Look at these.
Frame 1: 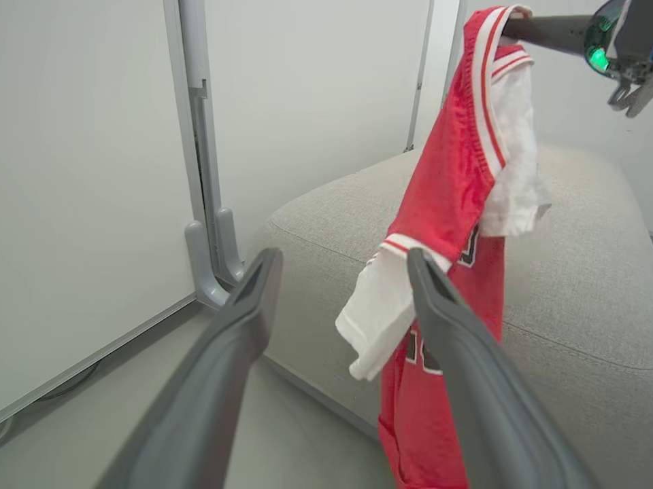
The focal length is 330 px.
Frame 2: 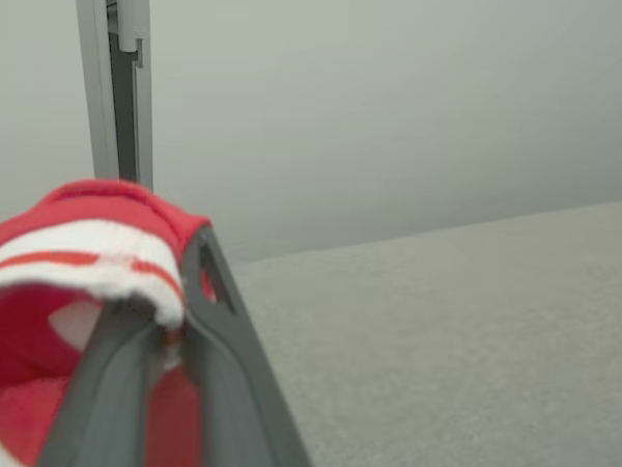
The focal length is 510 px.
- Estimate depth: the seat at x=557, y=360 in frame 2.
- 37.2 cm
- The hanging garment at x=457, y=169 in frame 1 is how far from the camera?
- 20.8 cm
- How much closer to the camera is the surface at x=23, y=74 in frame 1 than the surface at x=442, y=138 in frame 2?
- 43.9 cm
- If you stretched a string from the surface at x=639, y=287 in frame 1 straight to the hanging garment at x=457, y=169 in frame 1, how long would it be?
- 29.6 cm
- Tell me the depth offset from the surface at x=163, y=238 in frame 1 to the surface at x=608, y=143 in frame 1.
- 38.4 cm
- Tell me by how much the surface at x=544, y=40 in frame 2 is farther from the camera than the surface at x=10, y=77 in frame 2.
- 35.6 cm
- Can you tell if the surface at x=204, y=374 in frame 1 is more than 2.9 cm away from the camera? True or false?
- true
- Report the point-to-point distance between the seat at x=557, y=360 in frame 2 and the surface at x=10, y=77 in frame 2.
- 53.0 cm
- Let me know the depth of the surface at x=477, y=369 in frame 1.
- 6.0 cm
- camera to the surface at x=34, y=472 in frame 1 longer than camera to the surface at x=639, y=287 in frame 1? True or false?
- true
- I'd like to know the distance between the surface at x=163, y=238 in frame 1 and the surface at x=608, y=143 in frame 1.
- 134.5 cm
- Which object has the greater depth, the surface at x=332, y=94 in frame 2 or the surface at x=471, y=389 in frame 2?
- the surface at x=332, y=94 in frame 2
